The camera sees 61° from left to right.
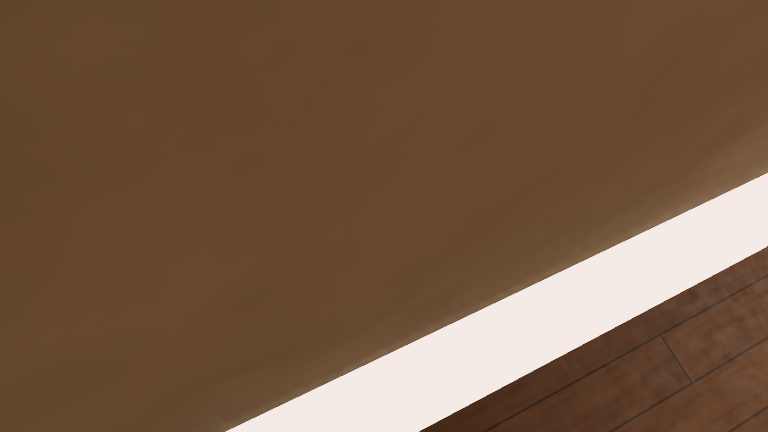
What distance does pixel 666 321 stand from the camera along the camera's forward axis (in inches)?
78.60

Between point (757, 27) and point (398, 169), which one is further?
point (757, 27)

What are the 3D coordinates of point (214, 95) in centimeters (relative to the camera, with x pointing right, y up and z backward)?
(-11.2, 7.9, -42.8)

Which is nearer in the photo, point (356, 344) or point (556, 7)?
point (556, 7)

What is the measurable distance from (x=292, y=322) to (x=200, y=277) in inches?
14.10

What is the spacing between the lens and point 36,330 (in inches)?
24.14

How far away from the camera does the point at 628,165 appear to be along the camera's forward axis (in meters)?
1.177

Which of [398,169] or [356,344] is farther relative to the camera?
[356,344]

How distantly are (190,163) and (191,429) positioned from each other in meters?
1.091

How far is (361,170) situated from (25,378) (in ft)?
1.418

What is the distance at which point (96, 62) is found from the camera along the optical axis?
13.95 inches

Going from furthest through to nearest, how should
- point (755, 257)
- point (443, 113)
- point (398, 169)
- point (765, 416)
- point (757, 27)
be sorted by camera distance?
point (755, 257) → point (765, 416) → point (757, 27) → point (398, 169) → point (443, 113)

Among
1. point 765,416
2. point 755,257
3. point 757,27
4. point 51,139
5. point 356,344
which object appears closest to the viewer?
point 51,139

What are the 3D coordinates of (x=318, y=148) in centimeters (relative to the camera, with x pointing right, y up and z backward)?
(-5.6, 5.8, -56.1)

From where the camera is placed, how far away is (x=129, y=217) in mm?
513

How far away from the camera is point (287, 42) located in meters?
0.416

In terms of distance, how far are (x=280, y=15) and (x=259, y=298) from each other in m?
0.517

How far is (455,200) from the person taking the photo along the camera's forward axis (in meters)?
0.874

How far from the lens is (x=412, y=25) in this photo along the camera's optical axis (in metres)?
0.466

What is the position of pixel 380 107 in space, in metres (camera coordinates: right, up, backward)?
(-0.003, 0.092, -0.549)

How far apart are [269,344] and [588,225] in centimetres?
82.6

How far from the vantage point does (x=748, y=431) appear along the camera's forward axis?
1.886m

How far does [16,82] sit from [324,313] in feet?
2.544
